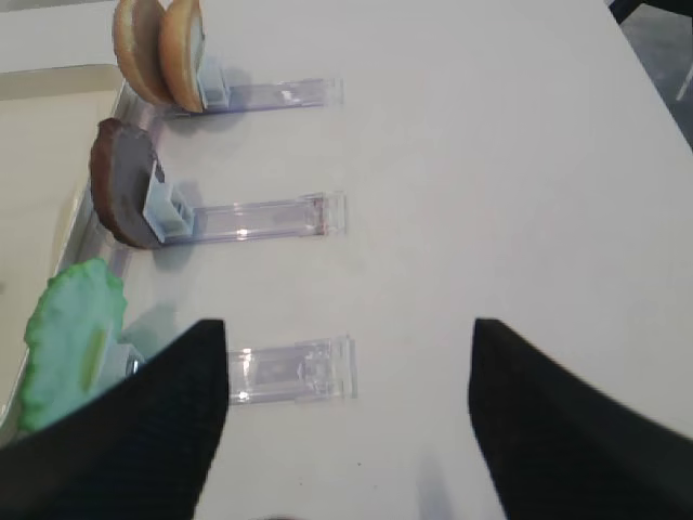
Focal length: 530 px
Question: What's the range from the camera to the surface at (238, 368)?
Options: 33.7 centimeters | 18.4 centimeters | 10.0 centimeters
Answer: 33.7 centimeters

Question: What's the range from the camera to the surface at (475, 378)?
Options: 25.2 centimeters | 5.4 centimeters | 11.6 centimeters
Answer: 11.6 centimeters

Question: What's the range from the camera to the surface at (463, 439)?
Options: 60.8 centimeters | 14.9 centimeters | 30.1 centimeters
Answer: 30.1 centimeters

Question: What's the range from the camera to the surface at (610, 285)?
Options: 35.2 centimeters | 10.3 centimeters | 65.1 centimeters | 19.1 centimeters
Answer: 35.2 centimeters

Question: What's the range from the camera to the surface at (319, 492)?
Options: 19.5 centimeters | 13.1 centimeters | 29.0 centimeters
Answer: 29.0 centimeters

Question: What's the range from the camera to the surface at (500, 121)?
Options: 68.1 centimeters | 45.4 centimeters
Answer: 45.4 centimeters

